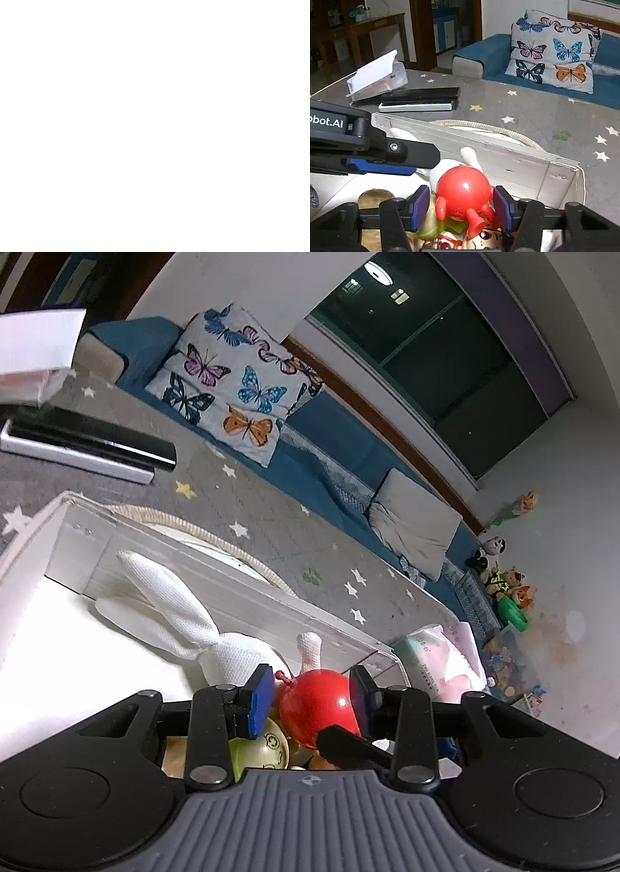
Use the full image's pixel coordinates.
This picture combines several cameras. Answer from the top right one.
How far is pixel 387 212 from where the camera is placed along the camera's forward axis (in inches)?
3.16

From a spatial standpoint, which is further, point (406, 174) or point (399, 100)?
point (399, 100)

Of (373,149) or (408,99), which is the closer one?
(373,149)

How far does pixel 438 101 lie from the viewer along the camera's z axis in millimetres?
414

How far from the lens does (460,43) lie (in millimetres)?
3545

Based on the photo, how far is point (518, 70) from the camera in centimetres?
140.2

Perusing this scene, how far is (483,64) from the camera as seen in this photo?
4.000ft

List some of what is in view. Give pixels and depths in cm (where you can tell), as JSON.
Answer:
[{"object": "grey star-patterned cloth", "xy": [548, 111], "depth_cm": 40.7}, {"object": "flat black-and-white box", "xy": [417, 101], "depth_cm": 41.5}, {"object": "clear plastic container", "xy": [562, 181]}]

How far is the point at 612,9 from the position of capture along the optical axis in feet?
5.064

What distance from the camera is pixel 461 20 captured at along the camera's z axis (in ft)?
11.304

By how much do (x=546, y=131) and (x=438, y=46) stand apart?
3.050 m

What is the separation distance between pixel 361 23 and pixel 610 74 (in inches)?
91.75

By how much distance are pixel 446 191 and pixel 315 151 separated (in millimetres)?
103

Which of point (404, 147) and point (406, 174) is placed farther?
point (406, 174)

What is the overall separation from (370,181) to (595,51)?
1646 millimetres

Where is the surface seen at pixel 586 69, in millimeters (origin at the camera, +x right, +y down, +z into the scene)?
(804, -386, 1242)

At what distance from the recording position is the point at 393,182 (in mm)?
268

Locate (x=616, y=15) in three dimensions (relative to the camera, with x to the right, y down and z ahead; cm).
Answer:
(150.2, -112.6, 154.0)
